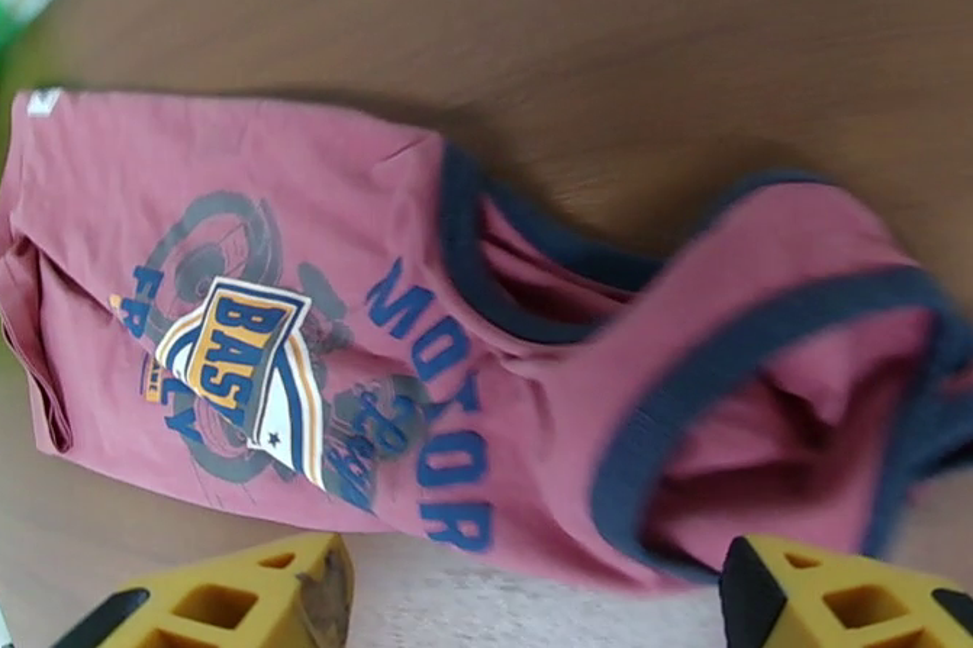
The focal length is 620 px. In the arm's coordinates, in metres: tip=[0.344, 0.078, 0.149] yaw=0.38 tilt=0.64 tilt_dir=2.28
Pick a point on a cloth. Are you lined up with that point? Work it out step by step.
Cloth: at (277, 309)
Going straight down, the gripper lands at: (629, 450)
Error right in the image ≈ -0.165 m
Error up in the image ≈ 0.041 m
Image right, in the arm's axes = (cos(yaw), sin(yaw)) = (cos(0.38), sin(0.38)) = (0.929, 0.371)
Image up, in the arm's axes = (-sin(yaw), cos(yaw)) = (-0.371, 0.929)
Move = error right × image right + error up × image up = -0.165 × (0.929, 0.371) + 0.041 × (-0.371, 0.929) = (-0.168, -0.023) m
Goal = tip + move = (0.344, 0.078) + (-0.168, -0.023) = (0.176, 0.055) m
Distance to move = √((-0.168)² + (-0.023)²) = 0.170 m
Lined up (within 0.02 m)? 0.170 ≥ 0.02, so no
